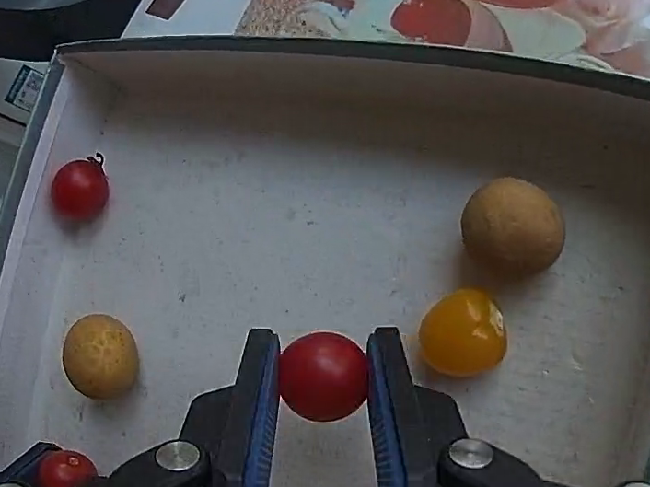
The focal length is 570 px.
The breadth of the yellow tomato at 463,334 is about 2.1 centimetres.
The round tan fruit at 509,218 has a depth from the camera of 12.5 centimetres.
